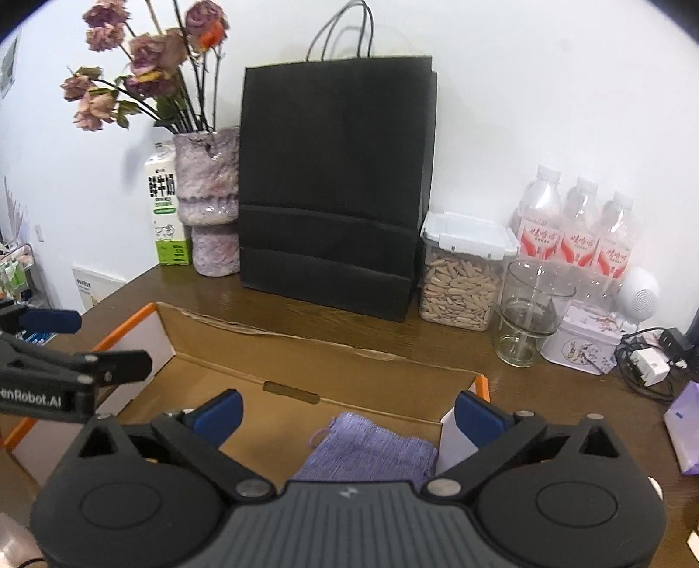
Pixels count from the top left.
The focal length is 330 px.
1. how far is the surface at (151,81) from the surface at (318,307) in real life
(Unit: inches) Round it.
Around 15 inches.
2. Which object, the surface at (528,120) or the surface at (151,81), has more distance to the camera?
The surface at (528,120), by depth.
3. What's the depth to the surface at (292,151) (inches)? Round it.
The depth is 14 inches.
4. How far away from the viewer does the surface at (604,179) sit (inches)? Round it.
13 inches.
5. Is the surface at (318,307) less than 30 inches out from the lens?
Yes
